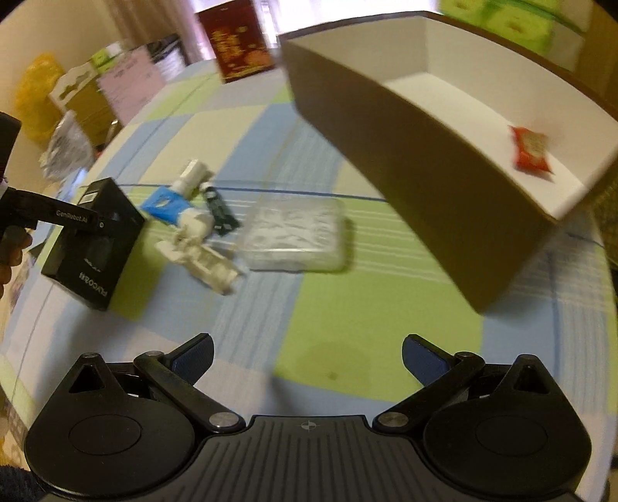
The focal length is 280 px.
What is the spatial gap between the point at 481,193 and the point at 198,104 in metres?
0.48

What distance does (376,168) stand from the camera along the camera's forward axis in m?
0.23

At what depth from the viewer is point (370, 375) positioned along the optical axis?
184 mm

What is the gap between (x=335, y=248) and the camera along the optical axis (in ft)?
0.71

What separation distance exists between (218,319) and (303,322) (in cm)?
7.1

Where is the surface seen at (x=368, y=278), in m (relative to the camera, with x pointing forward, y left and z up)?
(0.219, -0.047, -0.009)

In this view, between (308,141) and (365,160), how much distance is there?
9.9cm

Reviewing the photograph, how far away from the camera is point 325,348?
7.85 inches

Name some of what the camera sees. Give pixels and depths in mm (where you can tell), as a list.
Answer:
- red packet (531, 148): 222 mm
- open brown box (406, 154): 177 mm
- clear plastic case (295, 233)

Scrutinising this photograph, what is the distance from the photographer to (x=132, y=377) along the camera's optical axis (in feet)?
0.24

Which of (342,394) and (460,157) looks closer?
(460,157)

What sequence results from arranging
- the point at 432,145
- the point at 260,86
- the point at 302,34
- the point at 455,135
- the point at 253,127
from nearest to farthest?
the point at 455,135 < the point at 432,145 < the point at 302,34 < the point at 253,127 < the point at 260,86

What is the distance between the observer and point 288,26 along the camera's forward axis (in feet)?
3.30

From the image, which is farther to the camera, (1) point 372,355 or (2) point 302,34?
(2) point 302,34

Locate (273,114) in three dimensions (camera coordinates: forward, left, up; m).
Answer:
(0.357, 0.047, 0.210)

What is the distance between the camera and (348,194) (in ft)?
0.86

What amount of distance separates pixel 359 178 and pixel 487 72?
24.8 cm

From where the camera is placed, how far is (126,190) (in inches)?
13.77
